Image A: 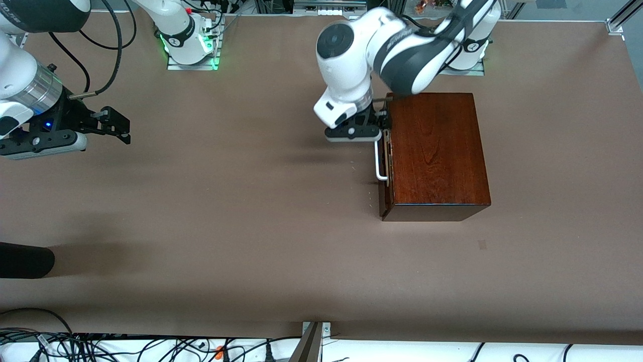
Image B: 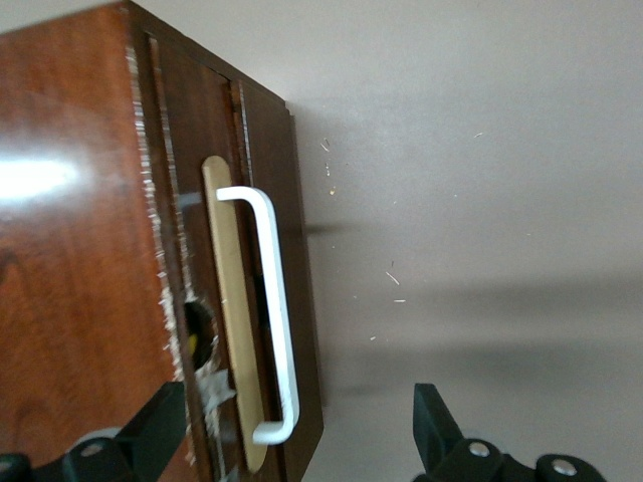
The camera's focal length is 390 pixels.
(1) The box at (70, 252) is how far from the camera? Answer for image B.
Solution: 207 millimetres.
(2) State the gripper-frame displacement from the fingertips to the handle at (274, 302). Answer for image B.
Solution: It needs 20 millimetres to the left, 22 millimetres up and 71 millimetres forward.
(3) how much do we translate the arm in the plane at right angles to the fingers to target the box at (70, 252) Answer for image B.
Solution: Approximately 126 millimetres to the left and 54 millimetres up.
